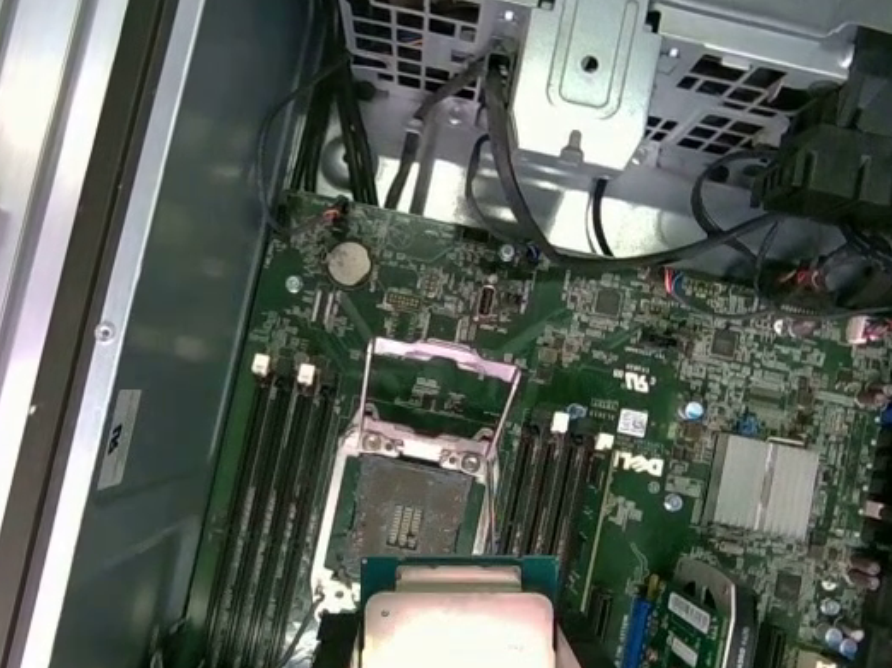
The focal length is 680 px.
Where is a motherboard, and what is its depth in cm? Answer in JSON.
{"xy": [450, 392], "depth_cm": 31.7}
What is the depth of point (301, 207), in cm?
32.0
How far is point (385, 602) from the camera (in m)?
0.150
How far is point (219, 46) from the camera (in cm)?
19.4
